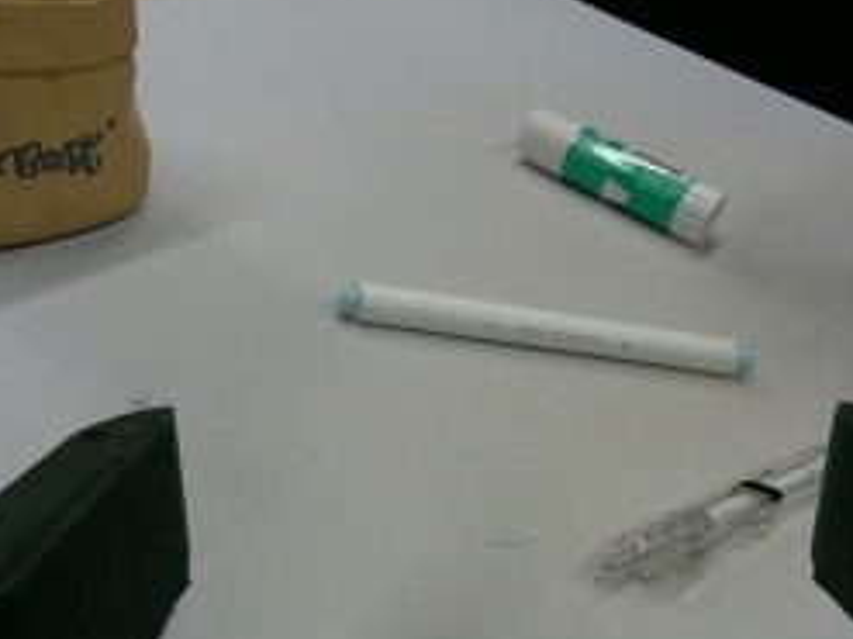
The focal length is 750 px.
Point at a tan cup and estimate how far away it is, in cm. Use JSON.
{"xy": [8, 153], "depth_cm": 21.8}
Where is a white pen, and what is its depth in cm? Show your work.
Location: (398, 309)
Endpoints: (339, 298), (752, 362)
Span in pixels = √((752 − 339)² + (362 − 298)²) = 418 px
True span ≈ 14.4 cm
Distance from the camera = focal length × true span / span in pixels = 750 × 14.4 / 418 = 25.8 cm
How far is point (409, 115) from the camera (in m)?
0.38
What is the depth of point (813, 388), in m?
0.27
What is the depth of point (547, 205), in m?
0.34
